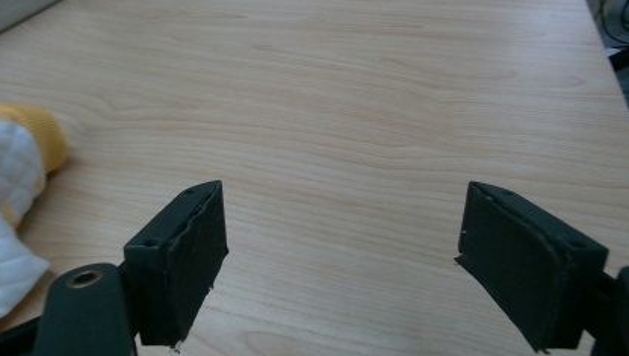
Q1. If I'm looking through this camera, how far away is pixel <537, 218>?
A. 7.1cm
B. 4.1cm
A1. A.

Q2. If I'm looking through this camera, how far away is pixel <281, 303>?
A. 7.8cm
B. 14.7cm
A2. B.

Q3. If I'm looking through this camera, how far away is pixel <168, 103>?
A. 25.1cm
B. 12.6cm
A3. A.

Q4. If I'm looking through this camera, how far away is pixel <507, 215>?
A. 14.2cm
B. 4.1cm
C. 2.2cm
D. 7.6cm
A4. D.

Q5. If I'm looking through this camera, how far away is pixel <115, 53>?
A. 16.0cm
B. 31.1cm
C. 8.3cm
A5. B.

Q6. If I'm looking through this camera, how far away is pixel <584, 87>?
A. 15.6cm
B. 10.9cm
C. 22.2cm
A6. C.

